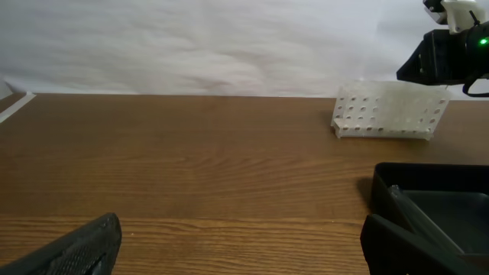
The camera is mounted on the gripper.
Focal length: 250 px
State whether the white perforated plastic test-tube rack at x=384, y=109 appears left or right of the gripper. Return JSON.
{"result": "right"}
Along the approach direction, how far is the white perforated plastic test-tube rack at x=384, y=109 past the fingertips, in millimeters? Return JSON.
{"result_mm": 363}
